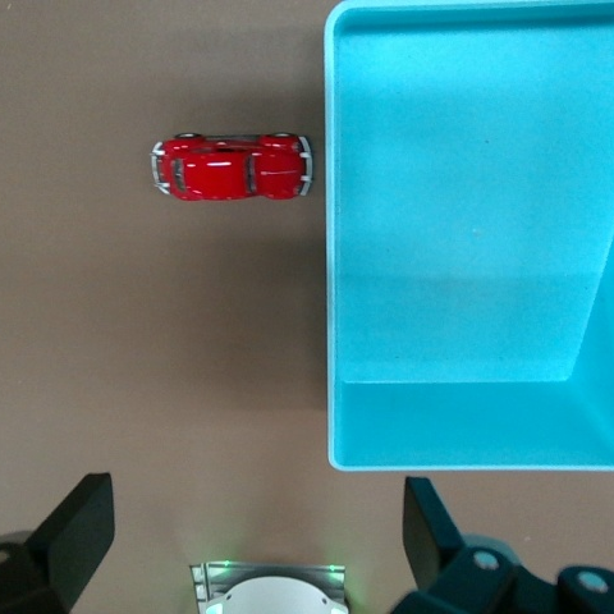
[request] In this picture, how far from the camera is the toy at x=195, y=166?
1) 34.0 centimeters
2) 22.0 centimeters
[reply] 1
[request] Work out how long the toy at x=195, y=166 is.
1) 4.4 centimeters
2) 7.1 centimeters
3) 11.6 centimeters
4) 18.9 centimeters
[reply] 3
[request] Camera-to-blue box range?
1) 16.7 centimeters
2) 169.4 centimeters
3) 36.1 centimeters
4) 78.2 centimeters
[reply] 3
